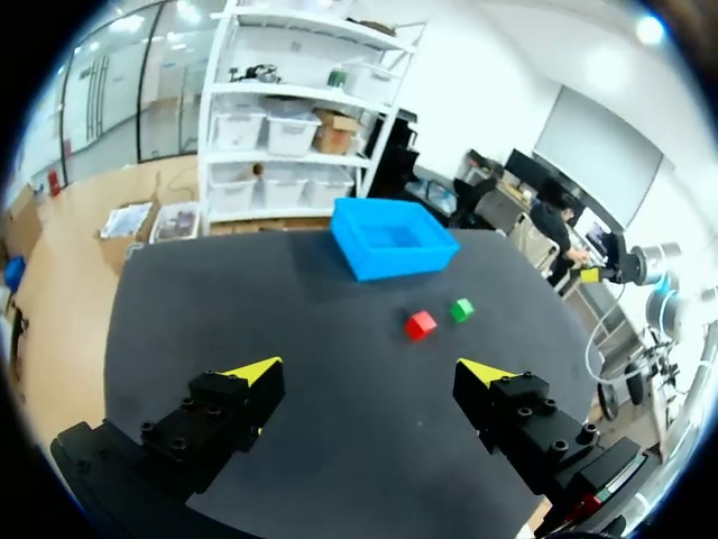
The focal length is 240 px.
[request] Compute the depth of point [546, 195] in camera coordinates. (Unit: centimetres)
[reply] 220.2
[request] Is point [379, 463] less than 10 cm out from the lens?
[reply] No
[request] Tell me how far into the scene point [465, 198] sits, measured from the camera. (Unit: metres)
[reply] 1.392
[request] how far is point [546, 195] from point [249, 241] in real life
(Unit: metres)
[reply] 3.155
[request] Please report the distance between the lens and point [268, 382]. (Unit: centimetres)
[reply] 9.0
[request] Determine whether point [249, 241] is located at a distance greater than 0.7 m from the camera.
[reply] No
